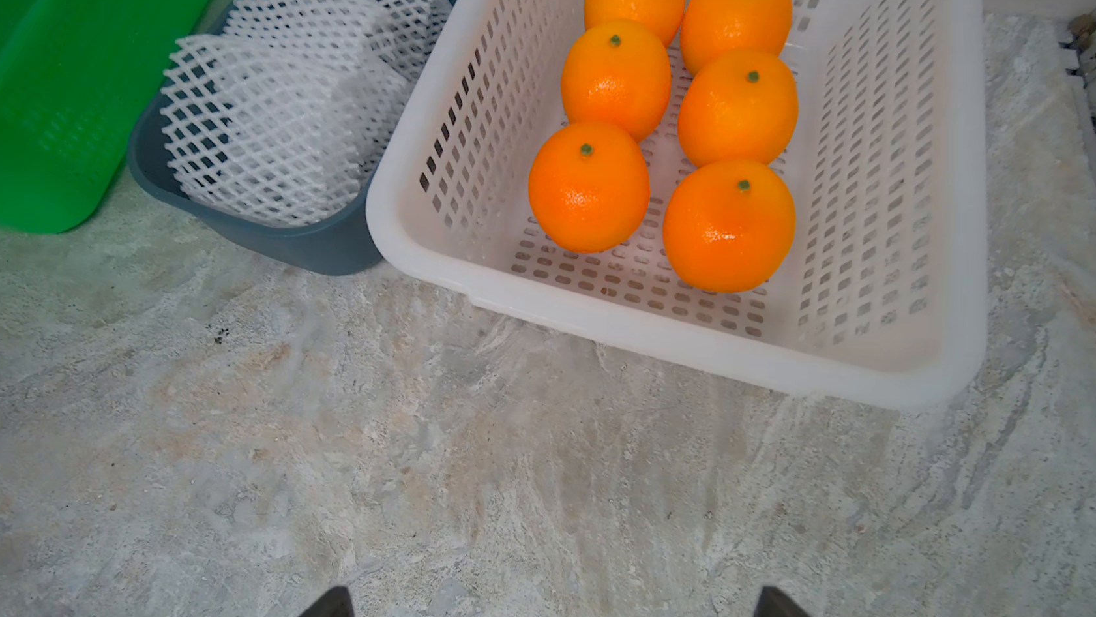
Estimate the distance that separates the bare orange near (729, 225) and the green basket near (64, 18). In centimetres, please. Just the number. 43.8
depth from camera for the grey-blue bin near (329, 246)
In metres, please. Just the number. 0.268
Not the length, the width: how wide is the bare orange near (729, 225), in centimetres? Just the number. 7.3
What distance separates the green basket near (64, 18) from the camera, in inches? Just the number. 11.2
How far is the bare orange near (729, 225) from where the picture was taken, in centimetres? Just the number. 24.8
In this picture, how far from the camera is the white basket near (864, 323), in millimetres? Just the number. 224
